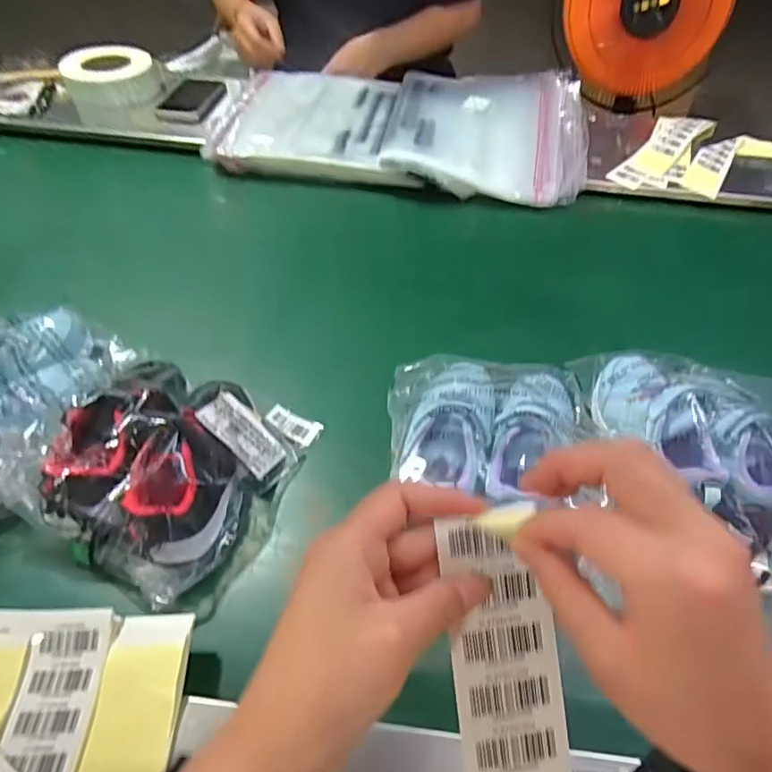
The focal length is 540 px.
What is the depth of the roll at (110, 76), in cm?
89.2
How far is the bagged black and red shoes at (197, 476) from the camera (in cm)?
47.3
